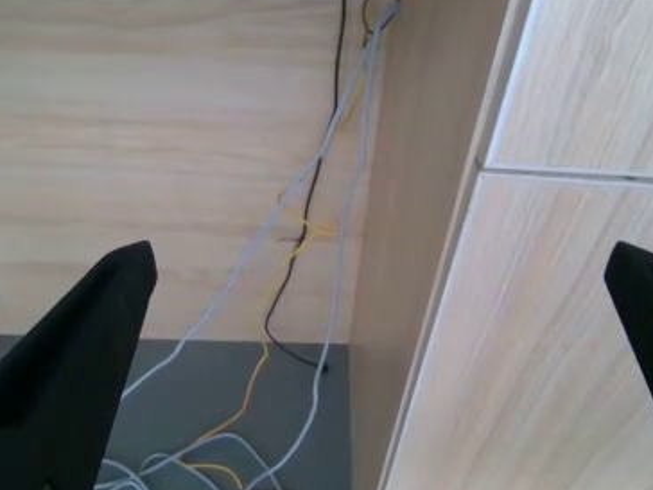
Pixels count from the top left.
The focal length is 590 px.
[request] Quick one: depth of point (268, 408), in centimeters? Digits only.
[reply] 110.1
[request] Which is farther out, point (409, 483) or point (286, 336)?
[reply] point (286, 336)
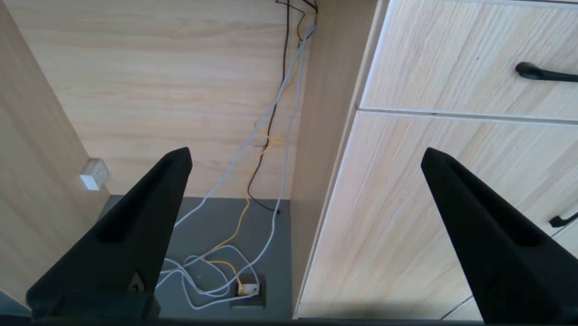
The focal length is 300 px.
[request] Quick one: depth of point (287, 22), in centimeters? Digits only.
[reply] 74.8
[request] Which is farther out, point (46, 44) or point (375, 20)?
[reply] point (46, 44)
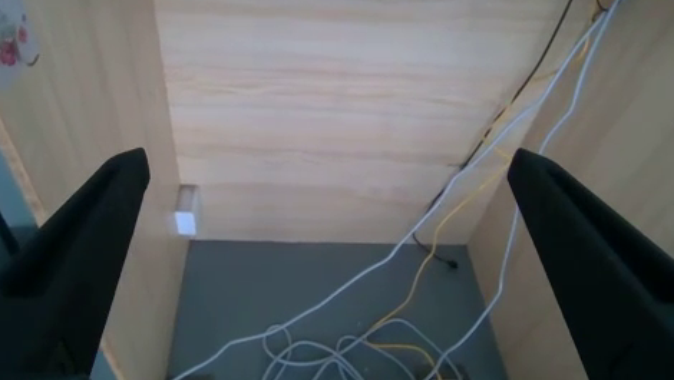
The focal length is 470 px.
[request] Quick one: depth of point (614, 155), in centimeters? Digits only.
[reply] 79.7
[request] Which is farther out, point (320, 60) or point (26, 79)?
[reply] point (320, 60)
